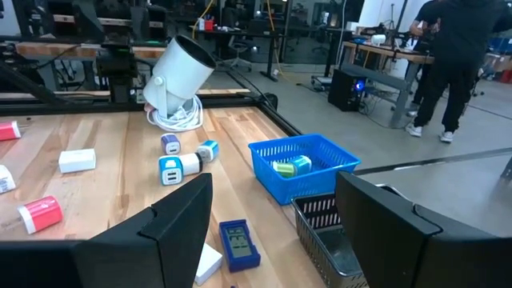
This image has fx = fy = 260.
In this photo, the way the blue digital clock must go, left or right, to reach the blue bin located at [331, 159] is right.
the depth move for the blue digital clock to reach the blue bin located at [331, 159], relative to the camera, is farther
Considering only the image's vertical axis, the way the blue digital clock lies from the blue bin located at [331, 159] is down.
